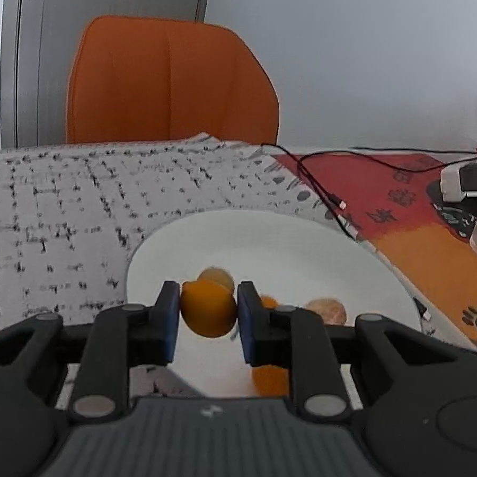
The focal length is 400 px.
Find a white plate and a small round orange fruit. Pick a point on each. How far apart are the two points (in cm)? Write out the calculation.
White plate: at (294, 260), depth ≈ 32.1 cm
Small round orange fruit: at (209, 310), depth ≈ 12.9 cm
Gap in the image plane ≈ 7.2 cm
Depth gap = 32.1 - 12.9 = 19.2 cm
Straight-line distance = sqrt(gap in the image plane^2 + depth gap^2) = sqrt(7.2^2 + 19.2^2) = 20.5 cm
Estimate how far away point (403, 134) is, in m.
0.887
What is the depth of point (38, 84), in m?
1.489
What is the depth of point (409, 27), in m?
0.814
